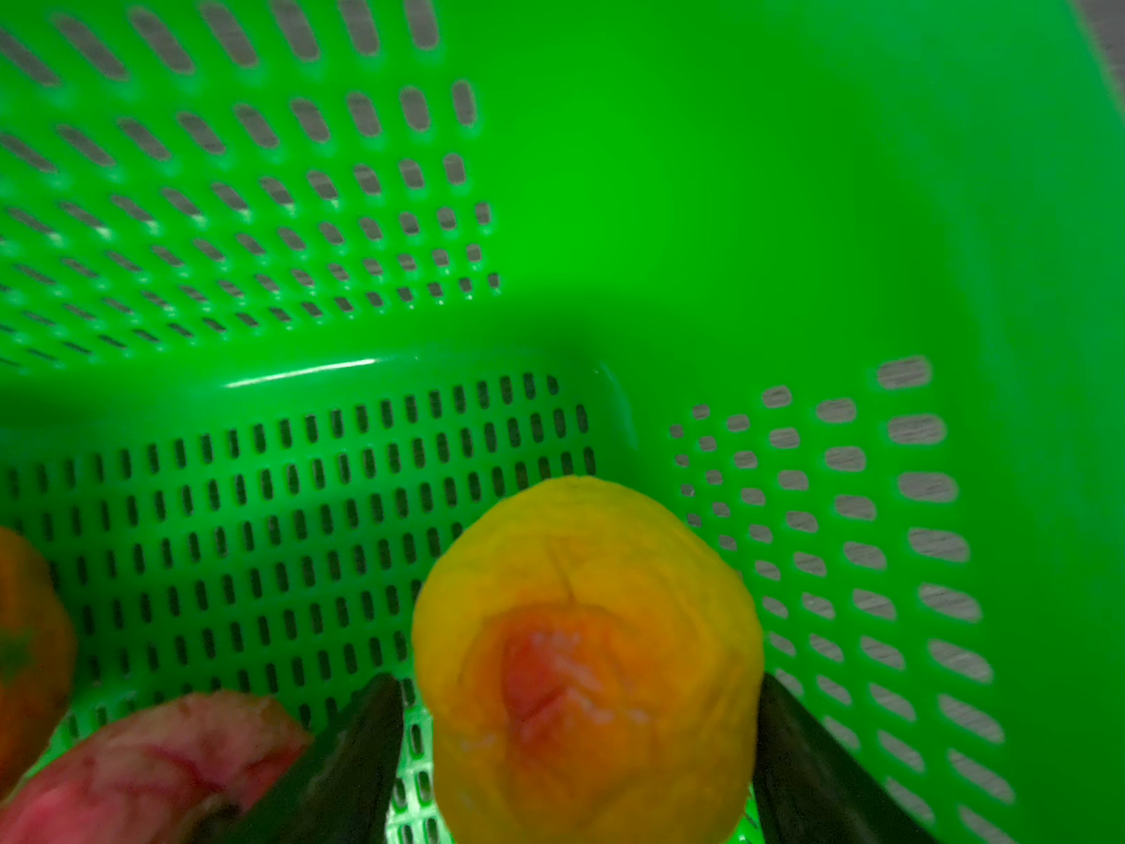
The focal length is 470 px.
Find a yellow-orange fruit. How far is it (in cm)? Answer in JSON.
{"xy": [589, 643], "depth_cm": 7.2}
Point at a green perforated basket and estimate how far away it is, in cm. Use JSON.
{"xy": [1026, 218], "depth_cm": 4.8}
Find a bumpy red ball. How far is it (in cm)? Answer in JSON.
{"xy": [149, 759], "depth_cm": 8.0}
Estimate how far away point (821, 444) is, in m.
0.08
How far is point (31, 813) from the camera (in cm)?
7.3
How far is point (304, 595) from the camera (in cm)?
12.8
